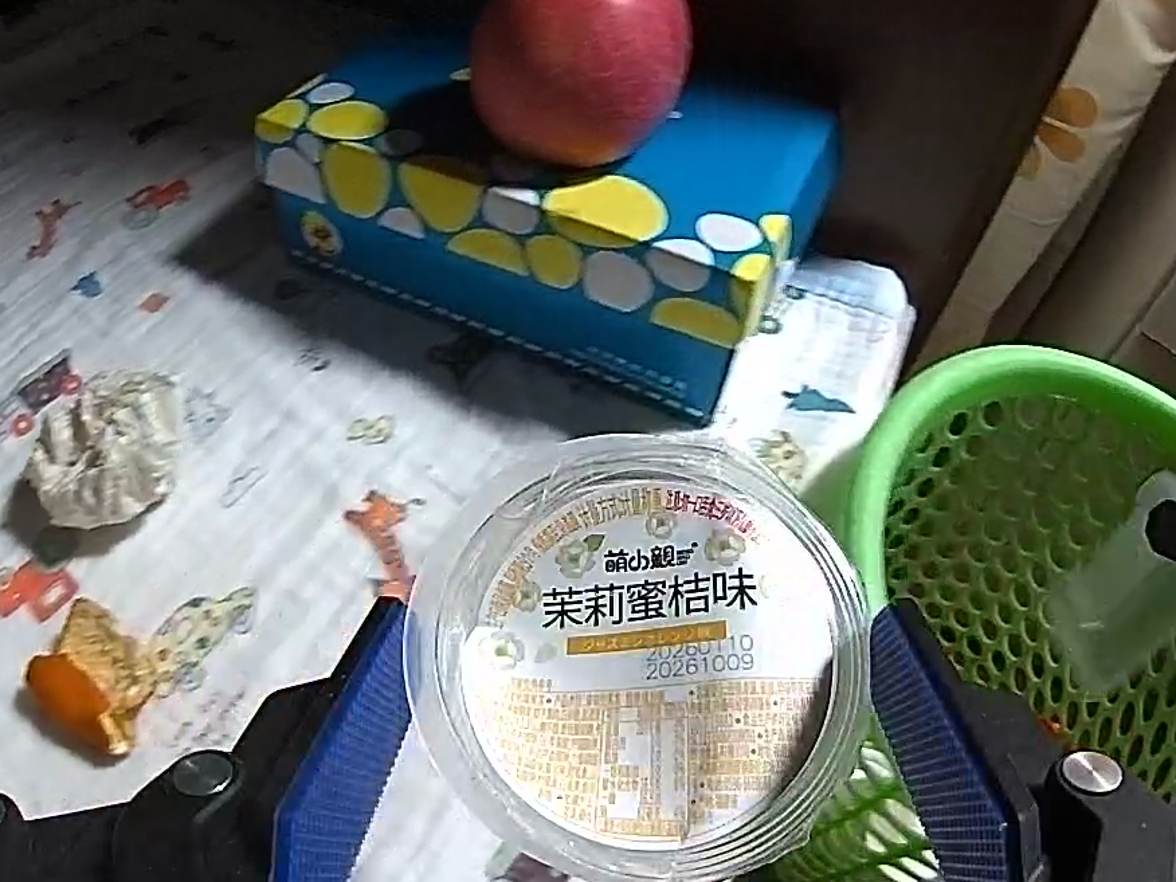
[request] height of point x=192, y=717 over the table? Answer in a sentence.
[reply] Its height is 0.0 cm.
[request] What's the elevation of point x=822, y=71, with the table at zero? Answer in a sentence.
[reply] It's 9.8 cm up.
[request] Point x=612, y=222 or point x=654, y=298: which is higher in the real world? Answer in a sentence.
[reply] It's point x=612, y=222.
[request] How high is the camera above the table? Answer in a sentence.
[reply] It's 26.0 cm up.
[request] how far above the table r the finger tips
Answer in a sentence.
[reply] The tips are 14.0 cm up.
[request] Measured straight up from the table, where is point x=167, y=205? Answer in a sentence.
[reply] Its height is 0.0 cm.
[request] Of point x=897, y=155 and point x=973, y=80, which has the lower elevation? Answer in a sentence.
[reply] Point x=897, y=155 is lower.
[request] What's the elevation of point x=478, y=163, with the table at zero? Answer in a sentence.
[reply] Its height is 8.4 cm.
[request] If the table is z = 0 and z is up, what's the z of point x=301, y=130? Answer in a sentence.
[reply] It's 8.1 cm up.
